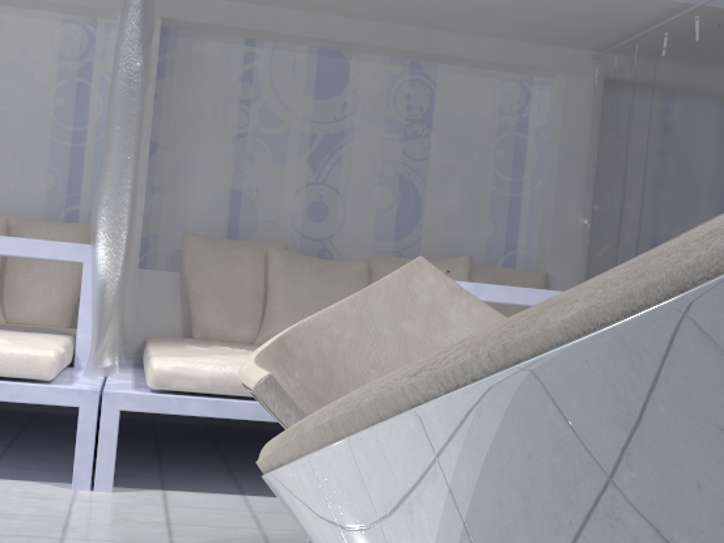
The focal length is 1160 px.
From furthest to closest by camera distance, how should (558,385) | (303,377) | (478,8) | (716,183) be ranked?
(478,8), (716,183), (303,377), (558,385)

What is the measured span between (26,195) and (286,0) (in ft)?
5.04

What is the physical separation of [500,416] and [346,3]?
4.79 m

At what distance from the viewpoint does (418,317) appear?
291 centimetres

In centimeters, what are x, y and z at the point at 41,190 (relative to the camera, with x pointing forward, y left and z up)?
(552, 153, 39)

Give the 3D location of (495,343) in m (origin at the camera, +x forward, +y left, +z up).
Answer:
(0.75, -0.09, -0.05)

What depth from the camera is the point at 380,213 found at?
19.2 ft

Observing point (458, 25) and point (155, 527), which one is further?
point (458, 25)

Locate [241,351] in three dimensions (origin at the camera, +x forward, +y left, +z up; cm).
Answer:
(411, 43, -28)

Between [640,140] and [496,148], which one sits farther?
[496,148]

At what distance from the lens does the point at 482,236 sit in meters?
5.94

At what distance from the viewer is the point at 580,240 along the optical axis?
583cm

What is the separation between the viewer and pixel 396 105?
5.86m

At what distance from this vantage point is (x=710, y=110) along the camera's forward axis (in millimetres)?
4642

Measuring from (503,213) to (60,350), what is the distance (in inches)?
116

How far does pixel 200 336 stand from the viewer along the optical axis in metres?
5.32

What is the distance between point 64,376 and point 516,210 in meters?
2.90

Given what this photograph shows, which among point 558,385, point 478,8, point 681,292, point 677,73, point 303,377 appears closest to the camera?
point 681,292

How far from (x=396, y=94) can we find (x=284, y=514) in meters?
3.04

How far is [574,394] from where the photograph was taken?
732 mm

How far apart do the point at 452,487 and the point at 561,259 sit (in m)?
5.09

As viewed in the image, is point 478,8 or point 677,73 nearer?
point 677,73

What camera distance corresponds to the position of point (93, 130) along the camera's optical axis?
18.3 feet
